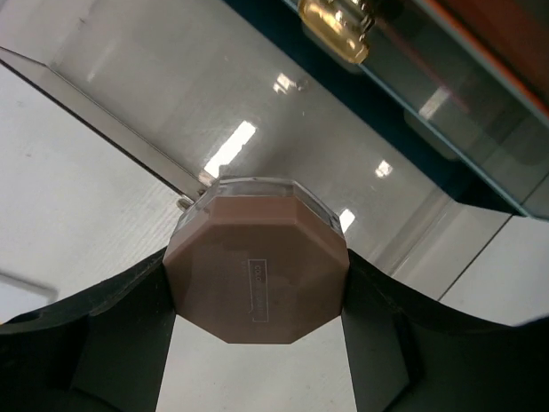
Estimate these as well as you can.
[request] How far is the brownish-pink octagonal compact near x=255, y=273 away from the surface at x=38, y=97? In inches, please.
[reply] 10.0
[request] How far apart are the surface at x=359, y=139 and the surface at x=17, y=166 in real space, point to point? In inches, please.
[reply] 10.8
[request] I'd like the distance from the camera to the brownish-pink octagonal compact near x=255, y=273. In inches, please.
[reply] 4.6
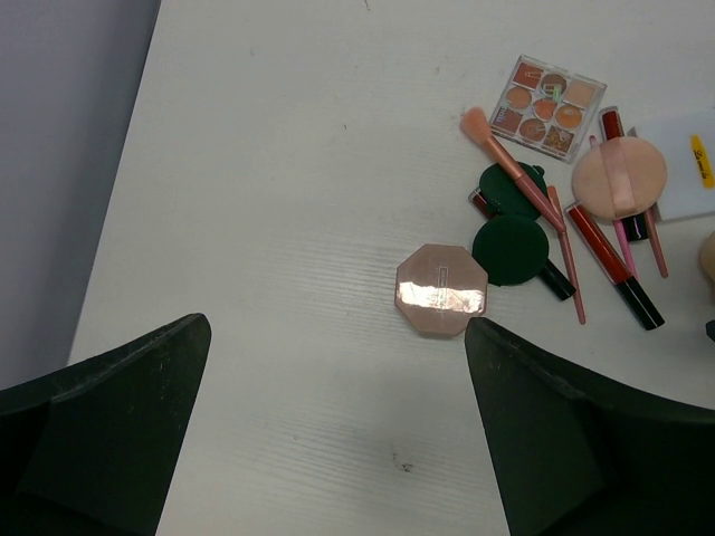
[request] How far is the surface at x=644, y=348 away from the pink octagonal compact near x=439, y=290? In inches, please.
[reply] 6.0
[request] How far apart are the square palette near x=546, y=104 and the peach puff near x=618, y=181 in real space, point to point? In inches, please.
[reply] 3.2
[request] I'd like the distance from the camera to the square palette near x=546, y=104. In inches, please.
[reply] 13.3
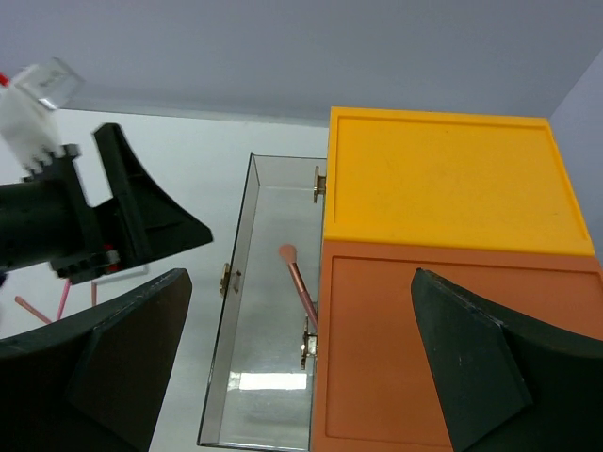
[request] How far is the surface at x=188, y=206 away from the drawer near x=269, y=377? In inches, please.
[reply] 11.8
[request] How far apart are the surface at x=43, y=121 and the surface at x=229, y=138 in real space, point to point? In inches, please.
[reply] 18.0
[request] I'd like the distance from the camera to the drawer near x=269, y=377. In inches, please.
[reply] 18.8
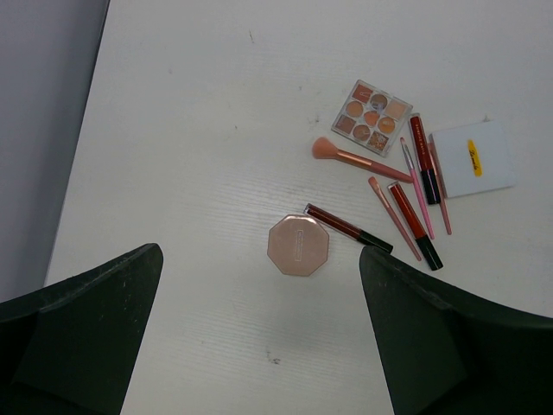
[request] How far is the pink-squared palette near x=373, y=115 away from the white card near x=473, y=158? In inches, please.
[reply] 4.6
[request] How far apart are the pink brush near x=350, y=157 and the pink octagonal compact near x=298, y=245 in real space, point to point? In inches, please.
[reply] 4.6
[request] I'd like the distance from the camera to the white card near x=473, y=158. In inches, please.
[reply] 14.3
